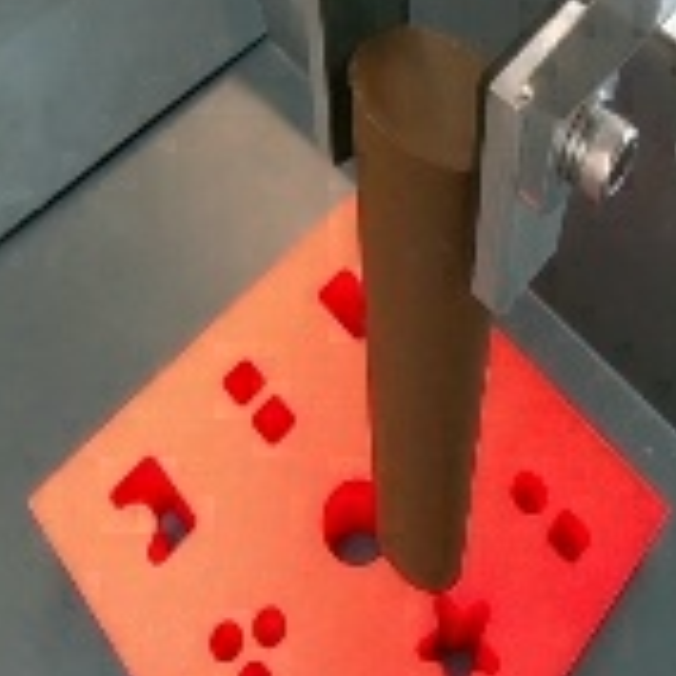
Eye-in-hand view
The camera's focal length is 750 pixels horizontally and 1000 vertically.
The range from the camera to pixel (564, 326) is 475 mm.
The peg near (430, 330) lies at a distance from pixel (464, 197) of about 30 mm.
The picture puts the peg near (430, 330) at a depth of 157 mm.
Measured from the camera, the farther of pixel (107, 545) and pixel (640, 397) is pixel (640, 397).
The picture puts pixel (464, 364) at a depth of 166 mm.
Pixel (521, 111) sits 106 mm from the camera.
